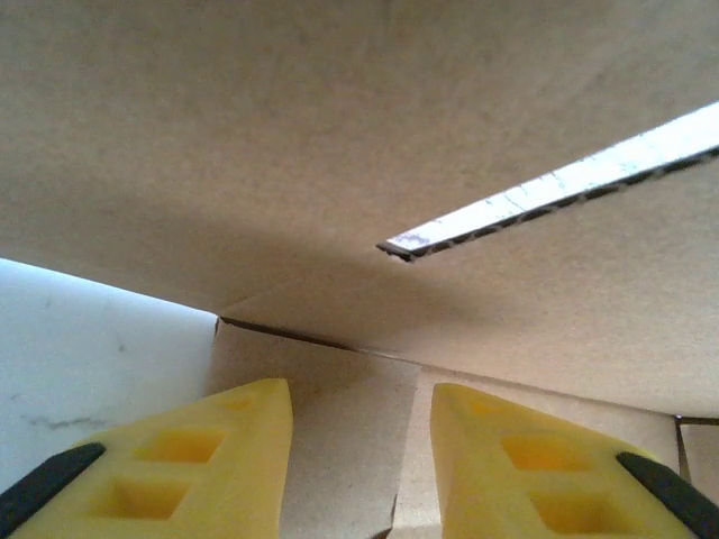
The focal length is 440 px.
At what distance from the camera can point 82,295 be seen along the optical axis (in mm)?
81

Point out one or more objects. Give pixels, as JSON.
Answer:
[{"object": "bright slit", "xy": [563, 191]}]

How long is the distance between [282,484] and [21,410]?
49 millimetres

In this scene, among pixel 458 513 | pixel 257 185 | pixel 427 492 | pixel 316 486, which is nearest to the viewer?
pixel 257 185

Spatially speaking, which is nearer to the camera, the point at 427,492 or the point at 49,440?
the point at 49,440

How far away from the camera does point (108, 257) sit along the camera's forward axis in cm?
6.8

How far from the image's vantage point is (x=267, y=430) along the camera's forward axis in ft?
0.247

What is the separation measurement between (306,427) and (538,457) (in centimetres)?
5.4

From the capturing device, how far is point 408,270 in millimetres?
56

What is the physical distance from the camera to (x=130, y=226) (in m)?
0.055

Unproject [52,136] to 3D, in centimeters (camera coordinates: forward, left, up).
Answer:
(3.9, 2.7, 1.2)

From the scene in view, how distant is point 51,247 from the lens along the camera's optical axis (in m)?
0.066

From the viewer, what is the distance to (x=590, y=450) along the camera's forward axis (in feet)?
0.211

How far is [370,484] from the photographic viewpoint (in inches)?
4.49

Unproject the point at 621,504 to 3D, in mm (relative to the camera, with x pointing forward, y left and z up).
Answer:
(54, -33, -29)

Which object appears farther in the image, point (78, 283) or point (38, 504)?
point (78, 283)

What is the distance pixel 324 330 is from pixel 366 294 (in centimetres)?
3.0

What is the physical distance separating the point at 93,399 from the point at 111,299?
19mm
